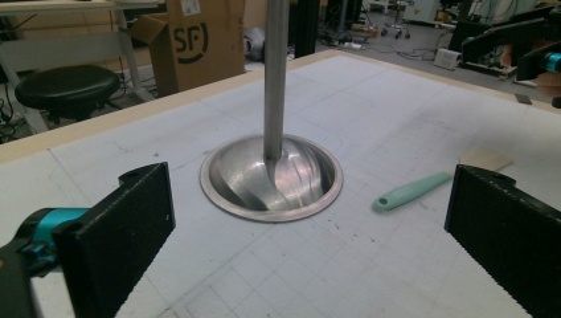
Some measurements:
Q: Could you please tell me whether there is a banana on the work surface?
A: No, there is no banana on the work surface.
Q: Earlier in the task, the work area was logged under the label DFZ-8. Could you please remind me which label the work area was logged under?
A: The work area was logged under the label DFZ-8.
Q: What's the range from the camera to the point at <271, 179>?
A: I'd estimate 286 millimetres.
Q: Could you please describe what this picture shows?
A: Two black gripper fingers frame a white work surface holding a round metal bowl-like object with an upright metal rod and a utensil with a mint-green handle, with a stool and a cardboard box in the background.
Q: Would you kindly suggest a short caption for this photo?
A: Robot gripper above a lab worktable
